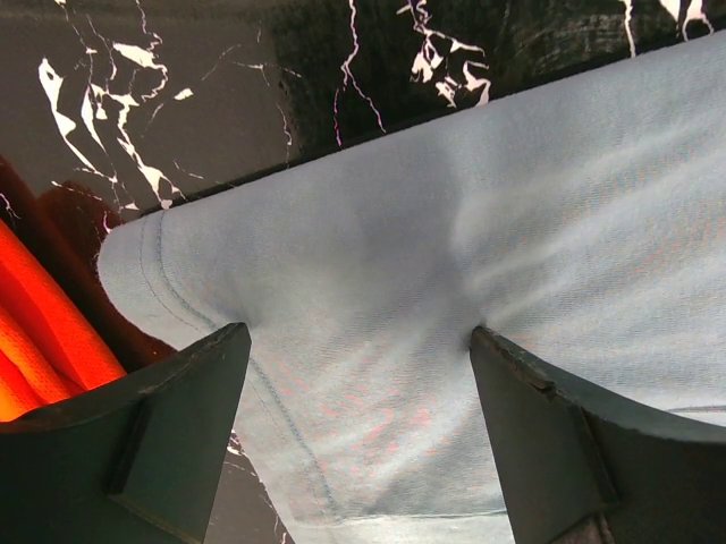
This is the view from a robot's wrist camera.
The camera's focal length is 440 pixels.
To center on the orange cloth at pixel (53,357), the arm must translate left.
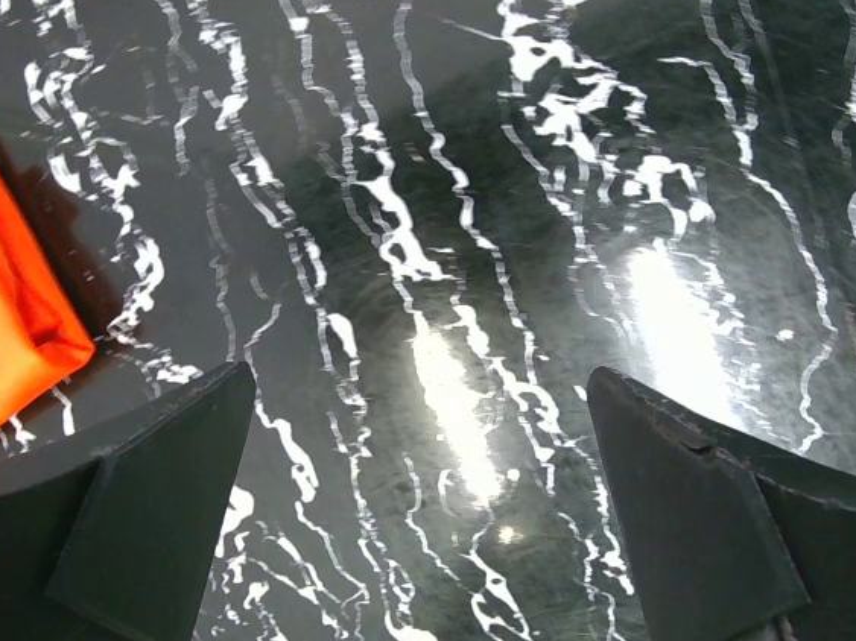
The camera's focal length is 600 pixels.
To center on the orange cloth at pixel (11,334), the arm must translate left.
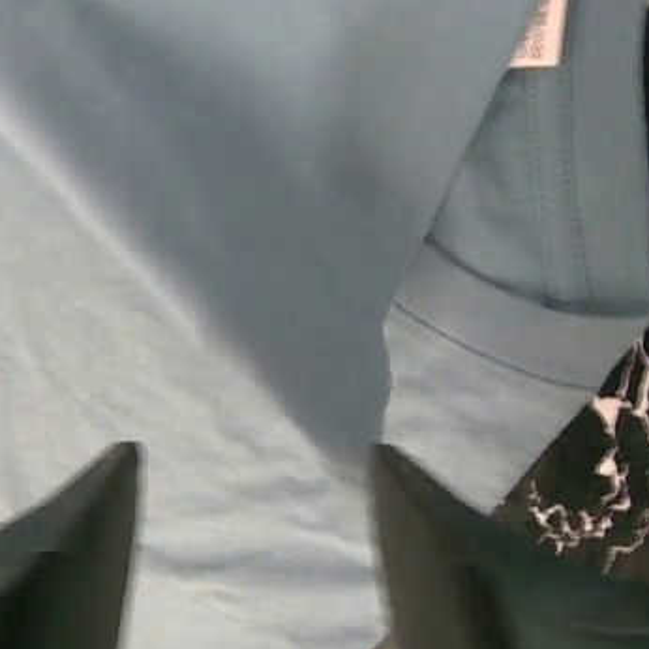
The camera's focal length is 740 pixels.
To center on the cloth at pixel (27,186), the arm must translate left.
